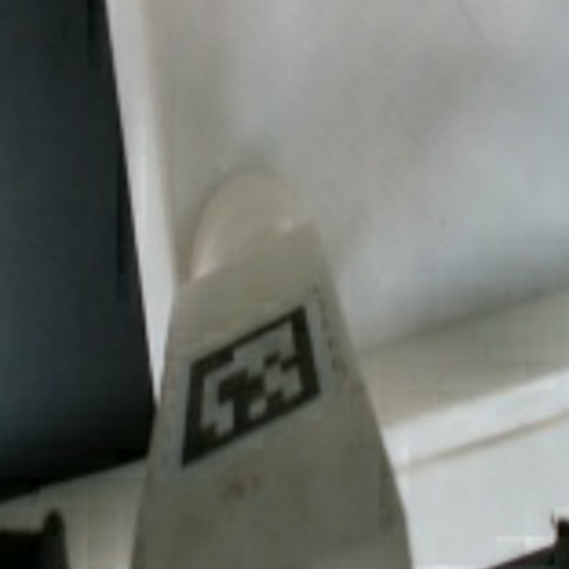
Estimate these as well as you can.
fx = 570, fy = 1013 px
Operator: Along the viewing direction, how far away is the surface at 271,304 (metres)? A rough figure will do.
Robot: Roughly 0.10 metres.
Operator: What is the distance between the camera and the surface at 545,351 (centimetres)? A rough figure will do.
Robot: Roughly 15 centimetres.
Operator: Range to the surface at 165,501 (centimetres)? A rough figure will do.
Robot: Roughly 8 centimetres.
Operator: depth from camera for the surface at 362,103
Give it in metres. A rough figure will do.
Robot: Roughly 0.15 metres.
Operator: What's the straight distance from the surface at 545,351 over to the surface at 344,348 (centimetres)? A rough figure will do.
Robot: Roughly 9 centimetres.
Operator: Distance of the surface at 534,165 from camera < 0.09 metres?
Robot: No.
